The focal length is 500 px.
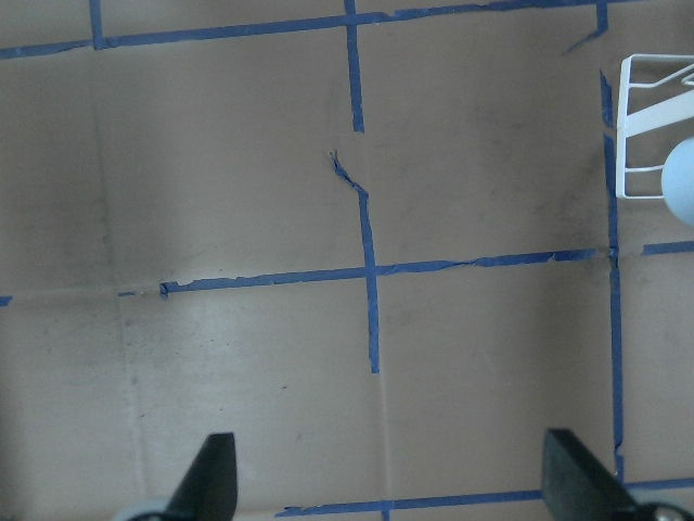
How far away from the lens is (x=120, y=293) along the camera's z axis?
49.3cm

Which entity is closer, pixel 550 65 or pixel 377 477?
pixel 550 65

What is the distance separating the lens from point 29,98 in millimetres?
479

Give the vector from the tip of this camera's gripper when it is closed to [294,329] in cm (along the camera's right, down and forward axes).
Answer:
(-6.9, 1.1, 33.5)

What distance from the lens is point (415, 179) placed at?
0.48 m

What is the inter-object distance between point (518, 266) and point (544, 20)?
23.4 centimetres

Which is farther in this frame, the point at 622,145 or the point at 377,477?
the point at 377,477

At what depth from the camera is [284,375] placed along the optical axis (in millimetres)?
498

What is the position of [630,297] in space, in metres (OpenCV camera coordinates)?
(0.272, 0.040, 0.490)

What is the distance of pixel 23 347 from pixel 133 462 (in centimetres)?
15.9

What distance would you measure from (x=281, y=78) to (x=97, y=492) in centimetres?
45.4

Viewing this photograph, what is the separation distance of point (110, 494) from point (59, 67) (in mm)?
425

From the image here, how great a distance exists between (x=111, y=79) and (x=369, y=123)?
25.0cm

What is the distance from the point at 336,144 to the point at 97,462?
400 mm

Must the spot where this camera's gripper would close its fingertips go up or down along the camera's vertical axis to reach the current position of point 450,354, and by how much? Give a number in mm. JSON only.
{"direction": "down", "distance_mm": 36}

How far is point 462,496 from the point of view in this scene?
50.7cm

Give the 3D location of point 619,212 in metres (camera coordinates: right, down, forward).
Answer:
(0.257, -0.044, 0.484)

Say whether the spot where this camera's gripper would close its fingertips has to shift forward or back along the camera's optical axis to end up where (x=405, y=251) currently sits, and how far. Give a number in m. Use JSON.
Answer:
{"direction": "forward", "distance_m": 0.329}

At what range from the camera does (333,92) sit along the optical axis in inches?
18.78

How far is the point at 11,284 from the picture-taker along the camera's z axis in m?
0.49

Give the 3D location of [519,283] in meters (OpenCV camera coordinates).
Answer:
(0.163, 0.026, 0.490)

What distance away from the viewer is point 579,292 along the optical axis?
0.49 metres

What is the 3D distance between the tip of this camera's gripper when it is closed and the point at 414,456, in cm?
37.5

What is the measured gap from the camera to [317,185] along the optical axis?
1.587 feet
